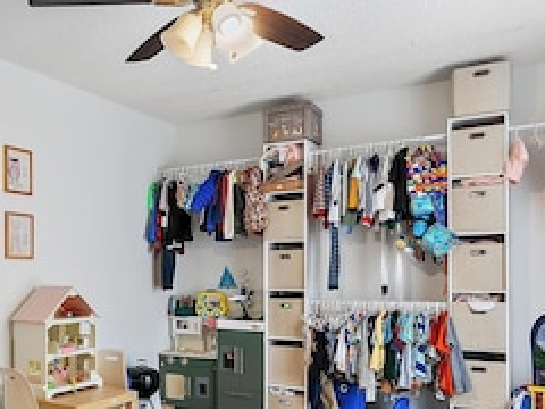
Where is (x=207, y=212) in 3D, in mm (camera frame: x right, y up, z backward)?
(-540, -71, -4875)

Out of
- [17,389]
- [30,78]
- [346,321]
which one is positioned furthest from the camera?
[346,321]

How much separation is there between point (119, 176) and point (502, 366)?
2.84 meters

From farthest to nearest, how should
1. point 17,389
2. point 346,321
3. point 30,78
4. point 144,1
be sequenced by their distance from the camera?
point 346,321 → point 30,78 → point 17,389 → point 144,1

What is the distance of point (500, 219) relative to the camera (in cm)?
428

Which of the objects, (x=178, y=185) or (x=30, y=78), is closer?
(x=30, y=78)

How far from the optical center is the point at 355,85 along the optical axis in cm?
470

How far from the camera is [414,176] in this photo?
14.5ft

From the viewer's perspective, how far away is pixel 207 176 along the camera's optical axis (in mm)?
5039

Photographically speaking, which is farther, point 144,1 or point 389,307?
point 389,307

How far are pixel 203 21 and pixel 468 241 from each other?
8.59 ft

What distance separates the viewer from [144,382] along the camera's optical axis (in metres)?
4.09

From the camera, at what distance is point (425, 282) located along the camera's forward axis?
4.68 metres

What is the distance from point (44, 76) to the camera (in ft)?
12.7

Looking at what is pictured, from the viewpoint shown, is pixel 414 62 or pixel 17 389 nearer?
pixel 17 389

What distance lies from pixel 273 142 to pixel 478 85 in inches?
52.0

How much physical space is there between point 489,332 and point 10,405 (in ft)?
9.72

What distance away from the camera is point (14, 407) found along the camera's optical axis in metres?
3.01

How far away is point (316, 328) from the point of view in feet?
14.8

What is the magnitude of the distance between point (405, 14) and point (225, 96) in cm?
154

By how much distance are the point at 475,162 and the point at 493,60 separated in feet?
2.04

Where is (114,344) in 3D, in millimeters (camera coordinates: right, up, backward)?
(-1193, -1061, -4419)

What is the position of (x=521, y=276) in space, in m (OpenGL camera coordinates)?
(1.50, -0.50, -4.50)
